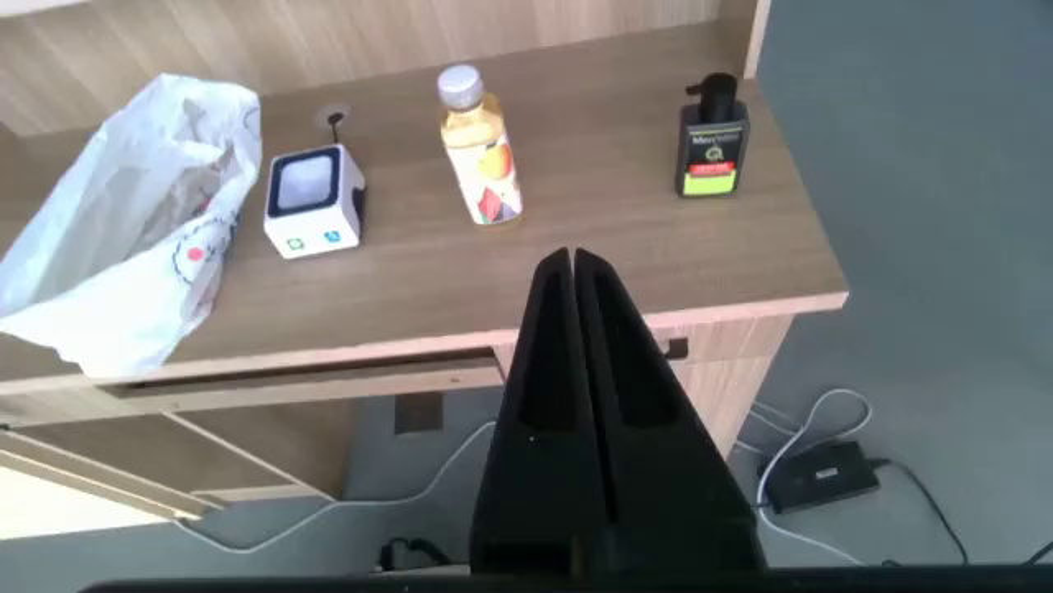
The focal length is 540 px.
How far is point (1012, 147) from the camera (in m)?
1.502
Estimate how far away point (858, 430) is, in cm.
113.1
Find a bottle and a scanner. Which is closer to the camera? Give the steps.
Bottle: pixel (477, 145), depth ≈ 51.6 cm
Scanner: pixel (311, 203), depth ≈ 60.6 cm
Depths: 51.6 < 60.6
Answer: bottle
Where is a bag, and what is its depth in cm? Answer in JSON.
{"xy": [140, 206], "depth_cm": 64.0}
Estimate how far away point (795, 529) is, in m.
1.041
